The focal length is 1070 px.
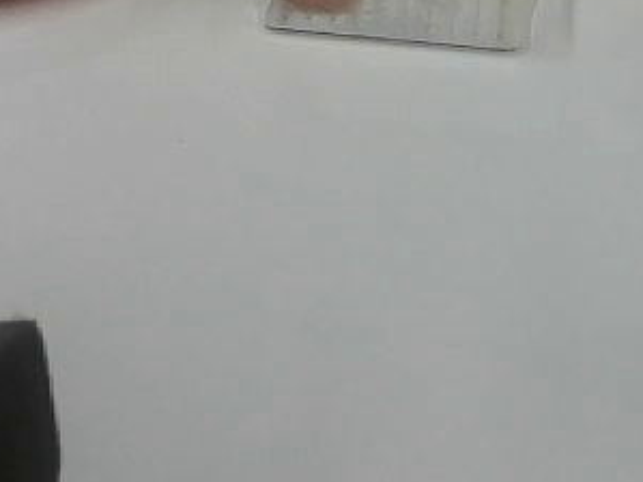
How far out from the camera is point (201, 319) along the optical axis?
403 mm

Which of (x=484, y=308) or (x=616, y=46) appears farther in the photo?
(x=616, y=46)

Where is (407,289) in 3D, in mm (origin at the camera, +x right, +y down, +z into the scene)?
(32, 18, 404)

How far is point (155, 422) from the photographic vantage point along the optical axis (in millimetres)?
383

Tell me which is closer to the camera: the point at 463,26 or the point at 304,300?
the point at 304,300

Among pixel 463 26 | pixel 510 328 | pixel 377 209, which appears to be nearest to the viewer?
pixel 510 328

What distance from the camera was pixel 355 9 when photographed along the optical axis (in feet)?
1.516

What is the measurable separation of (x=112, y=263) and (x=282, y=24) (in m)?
0.135

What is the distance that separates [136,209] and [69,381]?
7.3 cm

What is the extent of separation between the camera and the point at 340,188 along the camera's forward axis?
1.412ft

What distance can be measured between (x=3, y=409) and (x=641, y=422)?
29.7 cm

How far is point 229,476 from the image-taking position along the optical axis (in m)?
0.371

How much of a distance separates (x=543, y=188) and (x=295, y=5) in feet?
0.447

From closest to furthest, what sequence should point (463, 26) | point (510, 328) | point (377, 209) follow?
point (510, 328)
point (377, 209)
point (463, 26)

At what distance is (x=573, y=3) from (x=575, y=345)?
0.575 ft

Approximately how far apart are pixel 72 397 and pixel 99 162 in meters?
0.101

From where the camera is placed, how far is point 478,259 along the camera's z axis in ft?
1.340

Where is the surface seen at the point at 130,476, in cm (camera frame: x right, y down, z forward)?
(-6.2, 7.5, 37.3)

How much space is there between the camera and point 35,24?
1.609ft

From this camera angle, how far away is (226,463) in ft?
1.223

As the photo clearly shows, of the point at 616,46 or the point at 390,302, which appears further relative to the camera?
the point at 616,46

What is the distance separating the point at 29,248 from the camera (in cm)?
42.4

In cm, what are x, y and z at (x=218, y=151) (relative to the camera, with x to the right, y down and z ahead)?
(-4.2, -3.7, 44.5)
